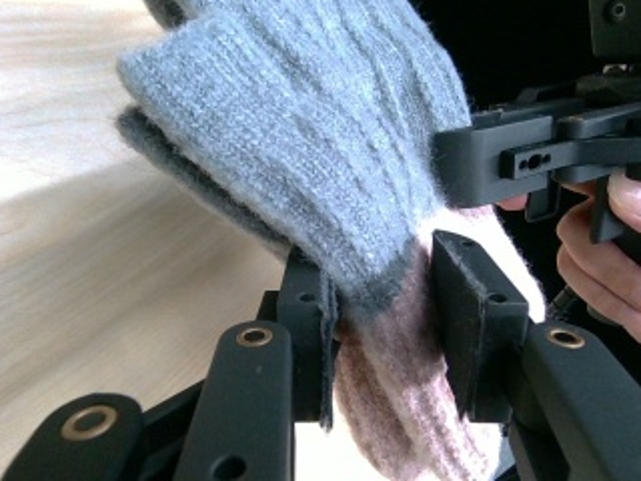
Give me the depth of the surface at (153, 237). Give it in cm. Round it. Roughly 17 centimetres
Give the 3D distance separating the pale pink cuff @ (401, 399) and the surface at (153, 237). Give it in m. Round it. Roughly 0.12 metres
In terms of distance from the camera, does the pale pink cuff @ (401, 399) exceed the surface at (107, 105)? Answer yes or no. No
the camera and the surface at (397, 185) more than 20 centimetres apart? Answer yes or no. No
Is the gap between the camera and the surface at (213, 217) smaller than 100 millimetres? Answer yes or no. No
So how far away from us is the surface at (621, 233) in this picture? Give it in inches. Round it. Roughly 7 inches
